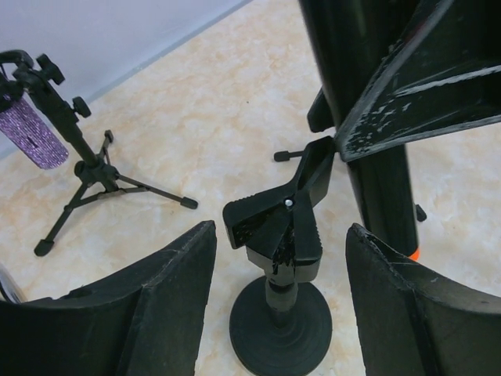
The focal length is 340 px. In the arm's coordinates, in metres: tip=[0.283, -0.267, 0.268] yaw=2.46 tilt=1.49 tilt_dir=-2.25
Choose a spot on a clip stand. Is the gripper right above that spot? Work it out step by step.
Clip stand: pixel (280, 324)
Where the gripper would land: (278, 243)
Offset right in the picture ≈ -0.004 m
Offset up in the picture ≈ 0.015 m (measured parallel to the ground, though from here the point appears below the landing spot)
Picture right, in the arm's axes = (cos(yaw), sin(yaw)) = (cos(2.46), sin(2.46)) = (-0.777, 0.630)
Picture up, in the arm's axes = (-sin(yaw), cos(yaw)) = (-0.630, -0.777)
Move = offset right · picture right + offset up · picture up = -0.004 · (-0.777, 0.630) + 0.015 · (-0.630, -0.777) = (-0.006, -0.014) m
Target = tip + move = (0.283, -0.267) + (-0.006, -0.014) = (0.277, -0.281) m
Length of the move = √((-0.006)² + (-0.014)²) = 0.015 m
Lined up (within 0.02 m)? 0.015 < 0.02, so yes
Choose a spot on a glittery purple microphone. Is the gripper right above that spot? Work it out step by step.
Glittery purple microphone: pixel (17, 121)
Where the gripper would land: (278, 243)
Offset right in the picture ≈ -0.279 m
Offset up in the picture ≈ 0.188 m
Picture right, in the arm's axes = (cos(yaw), sin(yaw)) = (cos(2.46), sin(2.46)) = (-0.777, 0.630)
Picture up, in the arm's axes = (-sin(yaw), cos(yaw)) = (-0.630, -0.777)
Move = offset right · picture right + offset up · picture up = -0.279 · (-0.777, 0.630) + 0.188 · (-0.630, -0.777) = (0.098, -0.322) m
Target = tip + move = (0.283, -0.267) + (0.098, -0.322) = (0.381, -0.589) m
Length of the move = √(0.098² + (-0.322)²) = 0.337 m
Lined up (within 0.02 m)? 0.337 ≥ 0.02, so no
